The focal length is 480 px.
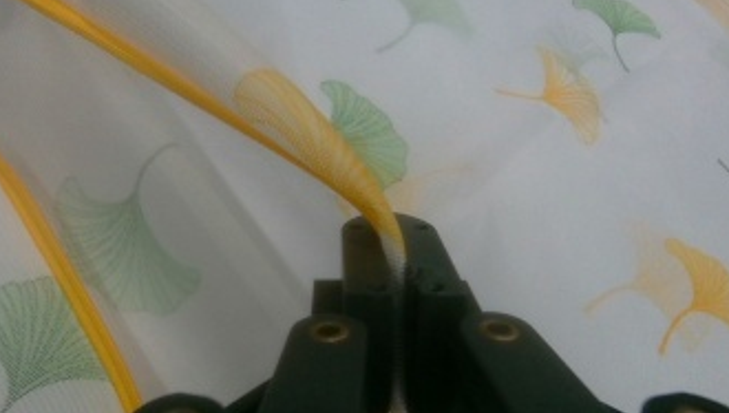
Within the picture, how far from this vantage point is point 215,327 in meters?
0.143

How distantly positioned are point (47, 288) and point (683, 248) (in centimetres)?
25.0

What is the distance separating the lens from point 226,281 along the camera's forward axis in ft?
0.492

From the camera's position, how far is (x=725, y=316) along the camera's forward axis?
21.0cm

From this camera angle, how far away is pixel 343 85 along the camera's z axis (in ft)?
0.661

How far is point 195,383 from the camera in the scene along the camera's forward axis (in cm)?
13.4

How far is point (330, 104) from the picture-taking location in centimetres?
19.5

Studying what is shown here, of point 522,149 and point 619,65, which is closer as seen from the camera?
point 522,149

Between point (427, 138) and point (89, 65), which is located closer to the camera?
point (89, 65)

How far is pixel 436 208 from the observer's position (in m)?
0.188

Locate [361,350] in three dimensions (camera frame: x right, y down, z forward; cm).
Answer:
(-0.1, 2.0, 6.7)

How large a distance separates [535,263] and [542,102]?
0.281 feet

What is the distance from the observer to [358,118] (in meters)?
0.196

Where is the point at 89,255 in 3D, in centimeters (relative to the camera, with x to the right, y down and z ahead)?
(-8.3, 1.5, 14.1)

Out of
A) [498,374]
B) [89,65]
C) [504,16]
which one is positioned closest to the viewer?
[498,374]

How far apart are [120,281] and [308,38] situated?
126 mm

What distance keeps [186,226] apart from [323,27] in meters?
0.111

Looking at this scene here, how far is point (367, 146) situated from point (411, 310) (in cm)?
11.9

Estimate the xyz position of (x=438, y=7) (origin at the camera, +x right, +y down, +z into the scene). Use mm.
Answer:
(36, -98, 242)

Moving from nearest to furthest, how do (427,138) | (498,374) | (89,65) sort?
1. (498,374)
2. (89,65)
3. (427,138)

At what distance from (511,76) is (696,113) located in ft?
0.375

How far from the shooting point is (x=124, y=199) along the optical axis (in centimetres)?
15.1
